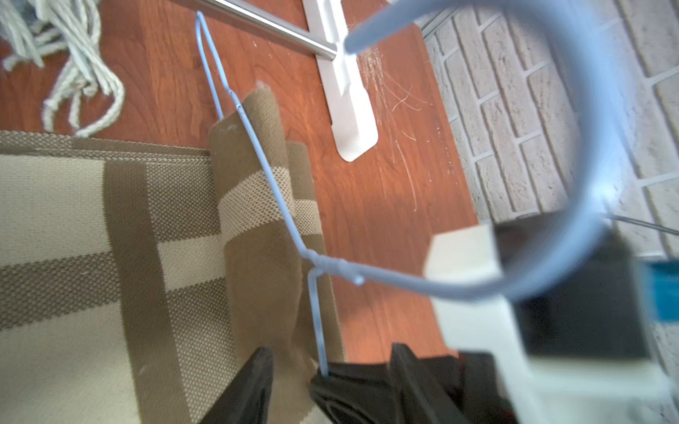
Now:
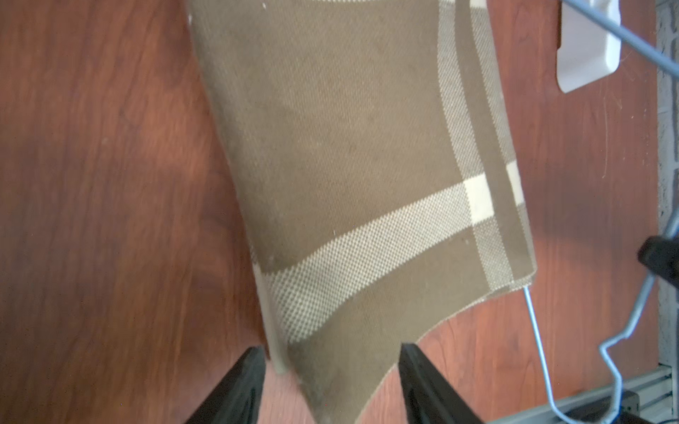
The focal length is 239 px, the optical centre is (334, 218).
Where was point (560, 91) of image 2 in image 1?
[346, 162]
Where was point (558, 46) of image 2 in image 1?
[330, 122]
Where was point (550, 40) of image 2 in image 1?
[320, 120]
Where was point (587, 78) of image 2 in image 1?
[359, 152]
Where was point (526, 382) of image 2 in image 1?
out of view
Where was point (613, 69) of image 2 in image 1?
[373, 143]
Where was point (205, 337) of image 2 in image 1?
out of view
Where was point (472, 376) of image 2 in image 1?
out of view
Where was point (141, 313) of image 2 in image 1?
out of view
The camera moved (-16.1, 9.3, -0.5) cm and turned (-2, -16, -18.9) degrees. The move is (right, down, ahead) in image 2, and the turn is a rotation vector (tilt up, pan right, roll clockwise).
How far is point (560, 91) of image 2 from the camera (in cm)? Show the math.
In image 1: (346, 162)
Lens distortion: small, but non-square pixels can throw off triangulation
Depth by eye ~ 30.0 cm
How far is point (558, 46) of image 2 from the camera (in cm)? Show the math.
In image 1: (330, 122)
Lens distortion: small, but non-square pixels can throw off triangulation
Depth by eye ~ 30.0 cm
